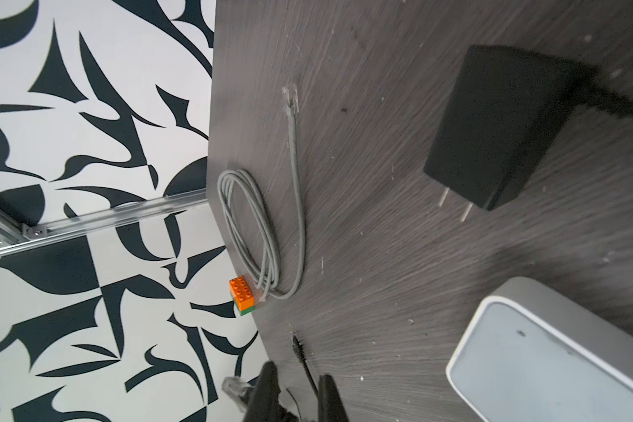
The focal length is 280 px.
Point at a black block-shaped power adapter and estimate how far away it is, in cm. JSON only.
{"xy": [510, 105], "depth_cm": 9.4}
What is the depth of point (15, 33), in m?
0.329
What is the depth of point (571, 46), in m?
0.096
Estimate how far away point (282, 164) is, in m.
0.312
